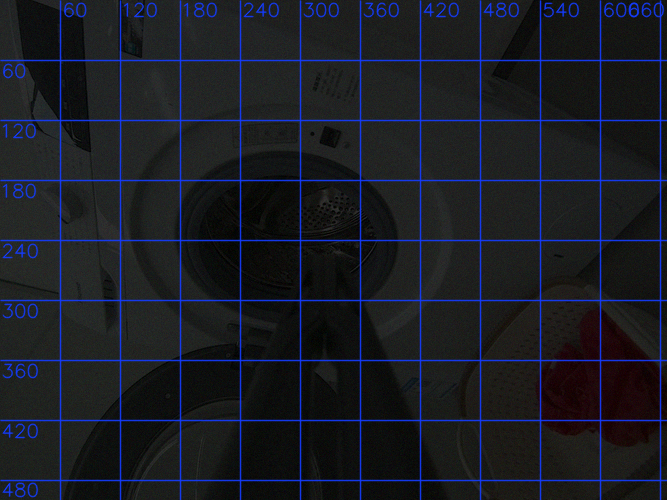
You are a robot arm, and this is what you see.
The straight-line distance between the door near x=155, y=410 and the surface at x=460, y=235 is 55.5 centimetres.
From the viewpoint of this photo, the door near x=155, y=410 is 54.5 centimetres away.
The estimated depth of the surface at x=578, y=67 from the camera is 70.6 centimetres.
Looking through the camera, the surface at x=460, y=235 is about 50.8 centimetres away.
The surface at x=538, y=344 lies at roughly 55.1 centimetres from the camera.
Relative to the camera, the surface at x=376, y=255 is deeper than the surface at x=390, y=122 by 19.0 centimetres.
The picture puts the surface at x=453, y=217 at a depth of 48.8 centimetres.
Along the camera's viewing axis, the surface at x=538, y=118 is 41.9 centimetres out.
